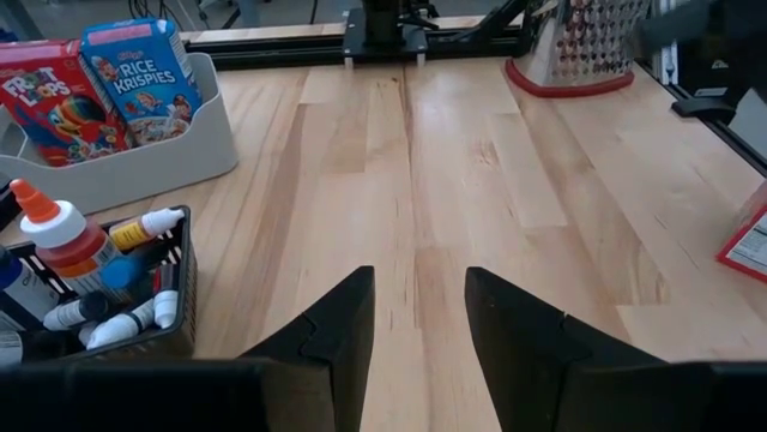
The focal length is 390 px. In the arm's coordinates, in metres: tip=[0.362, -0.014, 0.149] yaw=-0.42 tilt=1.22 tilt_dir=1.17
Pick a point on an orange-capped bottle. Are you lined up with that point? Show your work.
Orange-capped bottle: at (76, 247)
Where the gripper would land, going straight down: below the picture
Gap right in the picture ~ -0.202 m
Gap up in the picture ~ 0.095 m
Picture right, in the arm's axes = (cos(yaw), sin(yaw)) = (cos(-0.42), sin(-0.42)) = (0.913, -0.408)
Picture up, in the arm's axes = (-sin(yaw), cos(yaw)) = (0.408, 0.913)
Move = gap right * picture right + gap up * picture up = -0.202 * (0.913, -0.408) + 0.095 * (0.408, 0.913) = (-0.146, 0.169) m
Goal = tip + move = (0.362, -0.014) + (-0.146, 0.169) = (0.216, 0.155) m
Length of the move = sqrt((-0.146)**2 + 0.169**2) = 0.223 m
Lined up (within 0.02 m)? 0.223 >= 0.02, so no
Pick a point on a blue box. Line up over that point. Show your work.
Blue box: at (134, 54)
Where the gripper would land, going straight down: below the picture
Gap right in the picture ~ -0.244 m
Gap up in the picture ~ 0.296 m
Picture right, in the arm's axes = (cos(yaw), sin(yaw)) = (cos(-0.42), sin(-0.42)) = (0.913, -0.408)
Picture up, in the arm's axes = (-sin(yaw), cos(yaw)) = (0.408, 0.913)
Move = gap right * picture right + gap up * picture up = -0.244 * (0.913, -0.408) + 0.296 * (0.408, 0.913) = (-0.102, 0.370) m
Goal = tip + move = (0.362, -0.014) + (-0.102, 0.370) = (0.260, 0.356) m
Length of the move = sqrt((-0.102)**2 + 0.370**2) = 0.384 m
Lined up already (within 0.02 m)? 0.384 >= 0.02, so no
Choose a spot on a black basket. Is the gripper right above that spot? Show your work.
Black basket: at (169, 342)
Where the gripper would land, going straight down: below the picture
Gap right in the picture ~ -0.145 m
Gap up in the picture ~ 0.056 m
Picture right, in the arm's axes = (cos(yaw), sin(yaw)) = (cos(-0.42), sin(-0.42)) = (0.913, -0.408)
Picture up, in the arm's axes = (-sin(yaw), cos(yaw)) = (0.408, 0.913)
Move = gap right * picture right + gap up * picture up = -0.145 * (0.913, -0.408) + 0.056 * (0.408, 0.913) = (-0.110, 0.110) m
Goal = tip + move = (0.362, -0.014) + (-0.110, 0.110) = (0.252, 0.096) m
Length of the move = sqrt((-0.110)**2 + 0.110**2) = 0.156 m
Lined up (within 0.02 m)? 0.156 >= 0.02, so no
